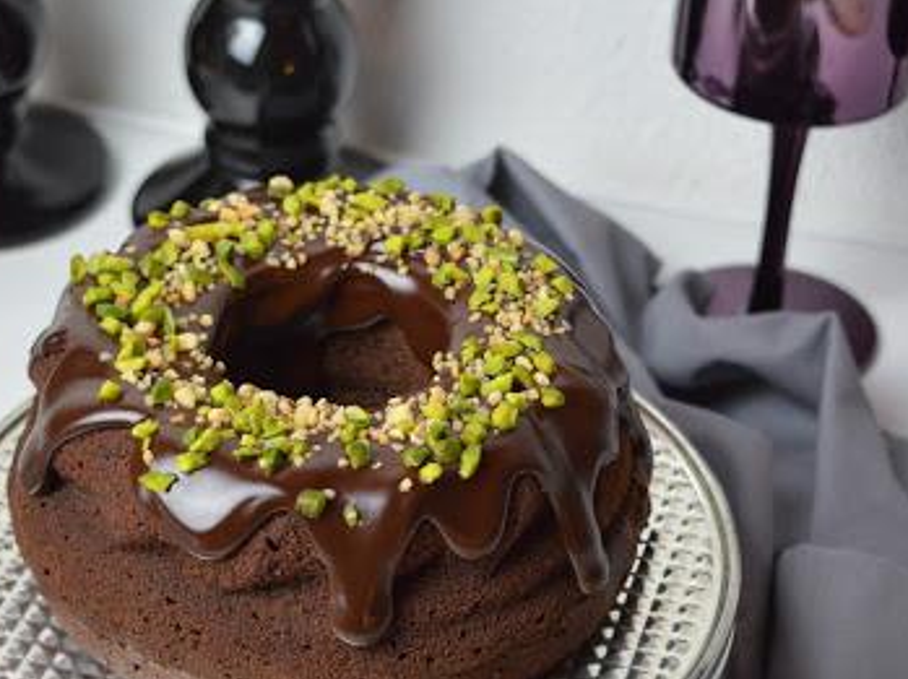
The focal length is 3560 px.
> At what distance from the camera does the chocolate glaze drizzle appear?
a. 1.03 m b. 0.73 m
a
> camera to the chocolate bundt cake at [329, 459] distance pls
a. 0.65 m b. 1.67 m c. 1.04 m
c
> I'm checking: the chopped pistachio topping at [284, 238] further than 0.7 m from the camera?
a. Yes b. No
a
> Find the distance between point [820, 32] and the camera.
a. 1.98 m b. 1.27 m
b
> How far off is point [282, 500] from whoever took this picture?
a. 6.86 m b. 3.65 m c. 1.03 m d. 1.94 m
c
